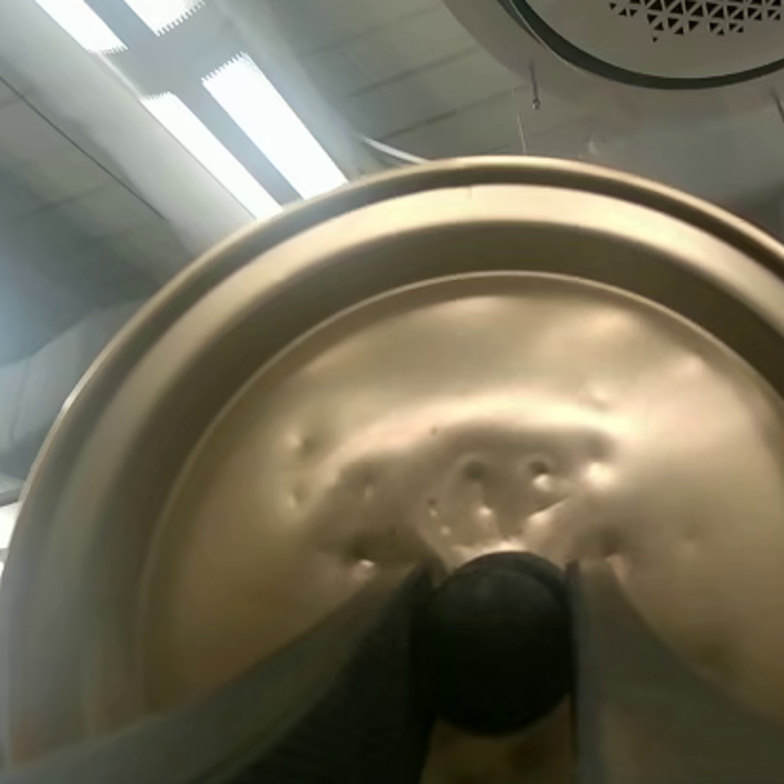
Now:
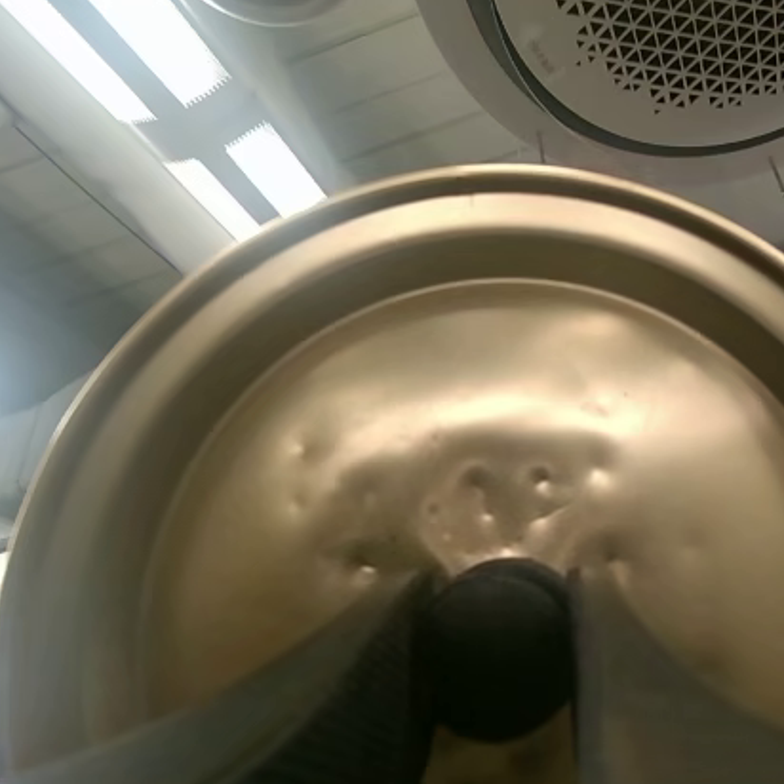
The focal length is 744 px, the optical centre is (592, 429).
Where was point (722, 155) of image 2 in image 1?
[722, 87]
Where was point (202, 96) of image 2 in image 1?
[174, 22]
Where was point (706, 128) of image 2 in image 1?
[707, 57]
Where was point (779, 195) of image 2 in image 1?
[781, 132]
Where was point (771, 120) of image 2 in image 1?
[775, 49]
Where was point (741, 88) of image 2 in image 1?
[743, 13]
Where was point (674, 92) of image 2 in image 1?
[673, 17]
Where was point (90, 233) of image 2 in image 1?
[72, 179]
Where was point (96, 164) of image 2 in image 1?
[72, 104]
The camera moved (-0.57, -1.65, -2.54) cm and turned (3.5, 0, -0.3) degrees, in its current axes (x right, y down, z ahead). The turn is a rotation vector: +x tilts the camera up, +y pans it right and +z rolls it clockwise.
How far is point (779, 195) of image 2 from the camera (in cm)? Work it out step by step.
In image 1: (781, 132)
Lens distortion: small
With the camera's turn undone = (781, 132) rotated by (-3.5, 0, 0.3) degrees = (778, 184)
Shift in y = 184 - 195 = -11 px
Pixels from centre = 184 - 429 = -245 px
Depth = (focal length × move down - pixels from centre × move ahead) / shift = (744 × (-1.65) - (-245) × (-2.54)) / (-11) = (-1227.6 - 622.3) / (-11) = -1849.9 / (-11) = 168.2 cm
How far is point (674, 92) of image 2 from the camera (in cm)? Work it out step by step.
In image 1: (673, 17)
Lens distortion: small
With the camera's turn undone = (673, 17) rotated by (-3.5, 0, 0.3) degrees = (672, 75)
Shift in y = 75 - 92 = -17 px
Pixels from centre = 75 - 429 = -354 px
Depth = (focal length × move down - pixels from centre × move ahead) / shift = (744 × (-1.65) - (-354) × (-2.54)) / (-17) = (-1227.6 - 899.16) / (-17) = -2126.76 / (-17) = 125.1 cm
